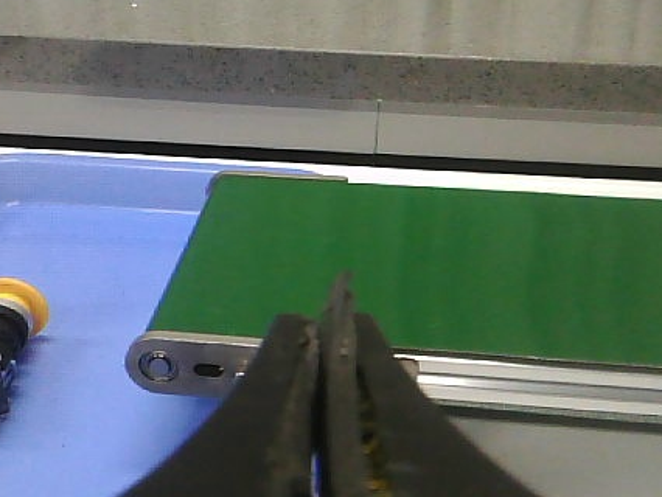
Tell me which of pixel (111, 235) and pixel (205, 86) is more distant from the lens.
pixel (205, 86)
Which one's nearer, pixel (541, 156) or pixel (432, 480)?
pixel (432, 480)
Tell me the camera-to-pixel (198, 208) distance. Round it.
53 centimeters
